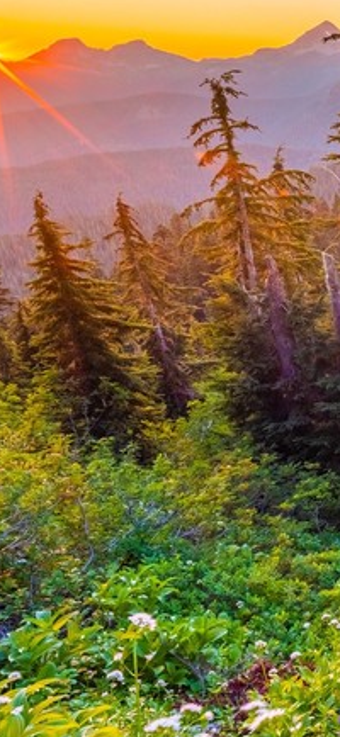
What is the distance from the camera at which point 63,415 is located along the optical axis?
66.5 ft

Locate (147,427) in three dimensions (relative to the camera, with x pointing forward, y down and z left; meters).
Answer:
(20.57, 1.64, 0.66)

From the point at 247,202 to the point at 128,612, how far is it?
15.5m

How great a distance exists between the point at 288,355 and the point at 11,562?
11057 millimetres

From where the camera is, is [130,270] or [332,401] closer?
[332,401]

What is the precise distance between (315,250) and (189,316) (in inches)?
489

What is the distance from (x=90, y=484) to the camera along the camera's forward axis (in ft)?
36.6

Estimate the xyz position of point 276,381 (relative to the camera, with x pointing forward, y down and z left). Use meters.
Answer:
(17.12, 0.28, -2.55)

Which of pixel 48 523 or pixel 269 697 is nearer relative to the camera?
pixel 269 697

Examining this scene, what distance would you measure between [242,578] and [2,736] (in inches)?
166

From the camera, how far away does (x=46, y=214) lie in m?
21.5

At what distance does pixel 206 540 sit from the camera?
8886 mm

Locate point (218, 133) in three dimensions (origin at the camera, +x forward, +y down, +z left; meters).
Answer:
(19.26, -6.62, -1.37)

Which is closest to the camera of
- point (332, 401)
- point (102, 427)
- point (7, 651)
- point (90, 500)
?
point (7, 651)

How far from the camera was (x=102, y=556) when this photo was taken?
293 inches

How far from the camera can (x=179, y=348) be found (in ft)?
90.3

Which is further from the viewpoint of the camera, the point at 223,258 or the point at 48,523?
the point at 223,258

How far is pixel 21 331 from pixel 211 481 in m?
22.8

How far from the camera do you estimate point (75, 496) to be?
8.85 m

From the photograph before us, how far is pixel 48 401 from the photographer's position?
20.1 m

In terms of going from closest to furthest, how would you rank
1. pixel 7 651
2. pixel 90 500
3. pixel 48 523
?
1. pixel 7 651
2. pixel 48 523
3. pixel 90 500

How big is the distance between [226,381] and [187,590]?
11314 mm

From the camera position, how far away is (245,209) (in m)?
19.5
